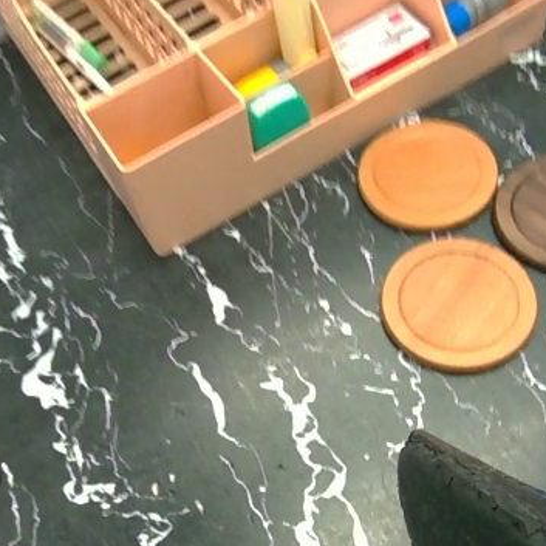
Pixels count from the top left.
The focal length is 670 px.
Suppose you stand behind the camera facing the same way. Which shoulder, right or left, is the peach plastic desk organiser at column 177, row 104 farther from? right
To shove the plain orange-brown round wooden coaster at column 458, row 300 toward the middle of the image, which side of it do you press on, right or left? right
